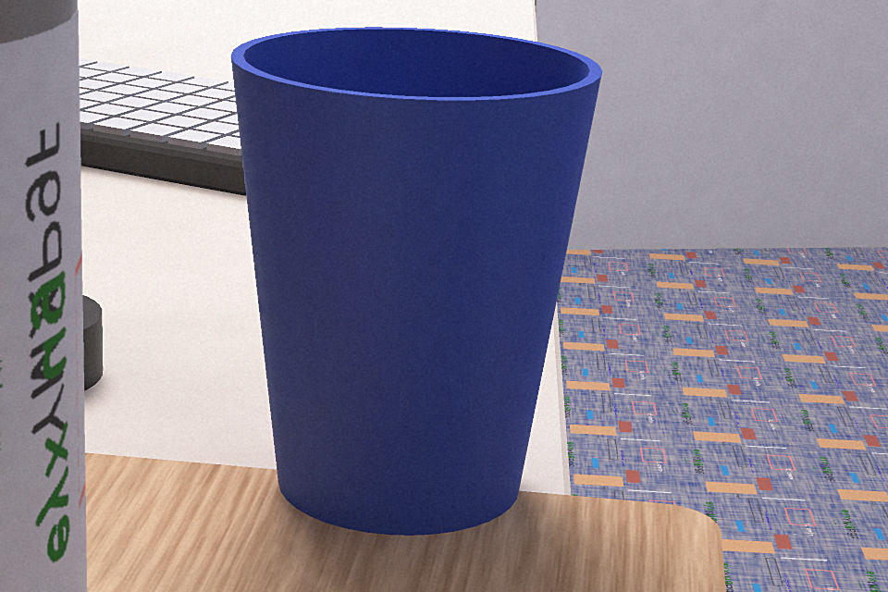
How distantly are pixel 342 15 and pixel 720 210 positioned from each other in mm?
2934

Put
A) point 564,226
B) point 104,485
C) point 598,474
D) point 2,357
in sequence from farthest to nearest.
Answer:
point 598,474 → point 104,485 → point 564,226 → point 2,357

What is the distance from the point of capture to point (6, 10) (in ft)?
0.717

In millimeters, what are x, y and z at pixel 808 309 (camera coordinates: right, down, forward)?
(729, 27, 3673)

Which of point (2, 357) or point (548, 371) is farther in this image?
point (548, 371)

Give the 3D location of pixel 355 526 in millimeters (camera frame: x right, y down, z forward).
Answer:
(-22, 57, 453)

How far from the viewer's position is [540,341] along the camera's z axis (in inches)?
17.81

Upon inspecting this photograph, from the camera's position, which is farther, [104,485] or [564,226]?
[104,485]

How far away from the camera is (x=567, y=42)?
3.842 meters

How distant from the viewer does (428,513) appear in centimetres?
45.0

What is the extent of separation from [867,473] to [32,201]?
2.778 meters

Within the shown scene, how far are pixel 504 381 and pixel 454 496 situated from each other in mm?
31

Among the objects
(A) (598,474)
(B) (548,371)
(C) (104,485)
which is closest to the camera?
(C) (104,485)

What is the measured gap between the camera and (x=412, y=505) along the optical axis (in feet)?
1.470

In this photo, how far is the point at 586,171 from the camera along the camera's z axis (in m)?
3.940

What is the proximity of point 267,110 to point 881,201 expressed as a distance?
12.495 feet

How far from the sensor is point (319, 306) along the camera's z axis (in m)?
0.432

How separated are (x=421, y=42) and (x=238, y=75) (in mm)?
71

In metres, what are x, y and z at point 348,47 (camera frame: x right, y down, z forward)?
(-0.025, -0.065, 0.483)

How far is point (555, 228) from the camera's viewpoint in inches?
17.24

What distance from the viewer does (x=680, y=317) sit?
11.763ft

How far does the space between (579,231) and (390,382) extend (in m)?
3.564

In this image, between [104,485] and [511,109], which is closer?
[511,109]
